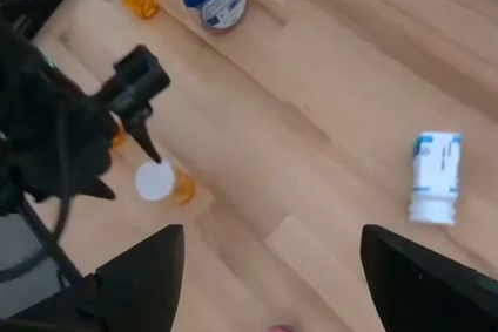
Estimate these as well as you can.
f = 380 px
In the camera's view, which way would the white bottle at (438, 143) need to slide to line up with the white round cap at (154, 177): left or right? Left
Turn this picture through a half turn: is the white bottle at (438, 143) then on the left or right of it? Left
